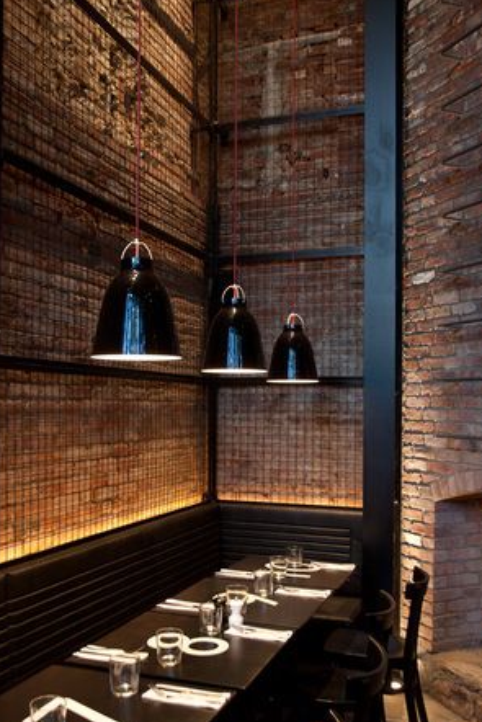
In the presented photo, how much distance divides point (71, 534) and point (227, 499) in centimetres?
203

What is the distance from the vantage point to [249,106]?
588cm

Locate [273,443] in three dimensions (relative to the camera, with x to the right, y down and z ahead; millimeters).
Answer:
(251, 643, 5661)

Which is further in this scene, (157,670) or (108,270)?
(108,270)

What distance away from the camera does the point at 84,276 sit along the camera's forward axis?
4.08m

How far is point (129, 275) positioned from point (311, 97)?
3.82 meters

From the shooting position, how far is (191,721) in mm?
2038

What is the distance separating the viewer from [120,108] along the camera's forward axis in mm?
4605

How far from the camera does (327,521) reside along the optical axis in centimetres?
518

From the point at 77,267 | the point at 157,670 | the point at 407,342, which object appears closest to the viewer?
the point at 157,670

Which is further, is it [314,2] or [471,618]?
[314,2]

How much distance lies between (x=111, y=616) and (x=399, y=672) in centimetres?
189

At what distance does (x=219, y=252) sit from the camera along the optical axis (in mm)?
5883

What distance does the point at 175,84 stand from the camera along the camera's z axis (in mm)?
5447

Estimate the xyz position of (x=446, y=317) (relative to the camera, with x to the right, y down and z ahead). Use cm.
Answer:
(125, -26, 455)

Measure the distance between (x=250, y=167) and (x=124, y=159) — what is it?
1.50 metres

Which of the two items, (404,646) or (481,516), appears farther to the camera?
(481,516)

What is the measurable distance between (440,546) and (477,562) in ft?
0.99

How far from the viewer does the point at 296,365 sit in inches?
150

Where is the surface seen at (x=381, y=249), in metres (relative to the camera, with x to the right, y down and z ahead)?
(0.83, -0.66, 4.45)

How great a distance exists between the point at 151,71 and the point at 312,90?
52.3 inches

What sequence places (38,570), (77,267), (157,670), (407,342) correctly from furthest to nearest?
(407,342) → (77,267) → (38,570) → (157,670)

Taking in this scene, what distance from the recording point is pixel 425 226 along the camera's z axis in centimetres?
477
